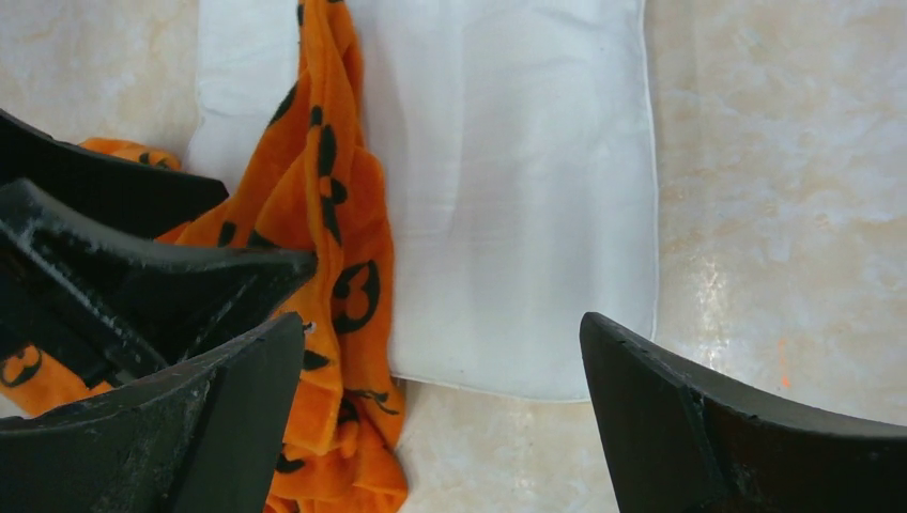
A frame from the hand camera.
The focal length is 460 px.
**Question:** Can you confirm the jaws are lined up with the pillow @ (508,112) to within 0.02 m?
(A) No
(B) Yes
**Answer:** (A)

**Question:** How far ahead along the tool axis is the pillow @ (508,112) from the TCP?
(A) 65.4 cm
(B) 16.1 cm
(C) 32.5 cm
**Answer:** (B)

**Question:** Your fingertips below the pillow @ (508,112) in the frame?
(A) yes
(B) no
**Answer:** (A)

